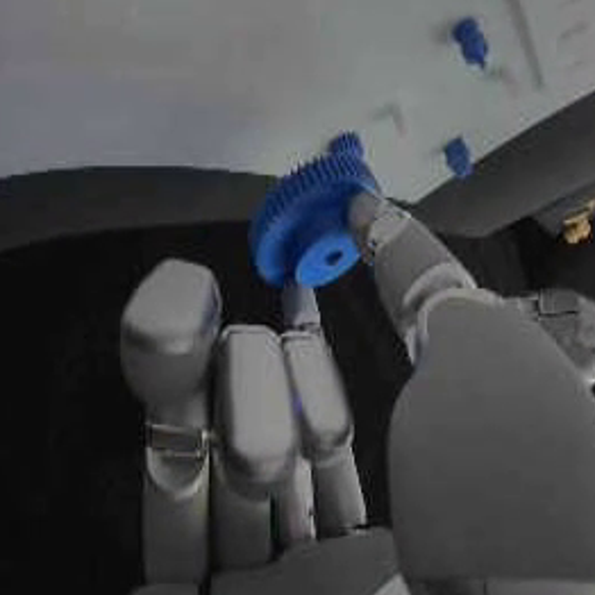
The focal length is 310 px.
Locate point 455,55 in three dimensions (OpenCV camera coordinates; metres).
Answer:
(0.081, -0.113, 0.140)

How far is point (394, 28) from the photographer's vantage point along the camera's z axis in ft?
0.398

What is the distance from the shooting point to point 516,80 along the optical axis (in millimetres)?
159

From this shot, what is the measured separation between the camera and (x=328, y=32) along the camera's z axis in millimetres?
119

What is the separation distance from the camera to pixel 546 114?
196 mm

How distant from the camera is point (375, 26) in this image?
0.119 metres

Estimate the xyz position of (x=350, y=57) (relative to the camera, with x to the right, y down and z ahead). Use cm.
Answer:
(2.1, -9.5, 13.5)

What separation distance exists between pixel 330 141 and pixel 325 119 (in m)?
0.021

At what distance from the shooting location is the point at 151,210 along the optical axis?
202 mm

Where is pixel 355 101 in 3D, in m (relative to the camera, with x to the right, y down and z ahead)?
(0.029, -0.091, 0.164)

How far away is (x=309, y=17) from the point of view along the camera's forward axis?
0.110m

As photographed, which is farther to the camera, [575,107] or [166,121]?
[575,107]

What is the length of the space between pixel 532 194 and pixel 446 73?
0.414 metres

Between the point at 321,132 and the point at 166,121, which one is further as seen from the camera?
the point at 321,132

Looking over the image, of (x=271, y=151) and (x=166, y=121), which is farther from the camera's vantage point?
(x=271, y=151)

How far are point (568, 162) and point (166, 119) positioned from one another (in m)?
0.487

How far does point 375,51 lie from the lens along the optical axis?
0.133m

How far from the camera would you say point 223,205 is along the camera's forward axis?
0.235 m

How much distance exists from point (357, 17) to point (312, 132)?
0.233ft

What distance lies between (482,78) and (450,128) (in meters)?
0.049

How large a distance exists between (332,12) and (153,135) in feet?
0.305
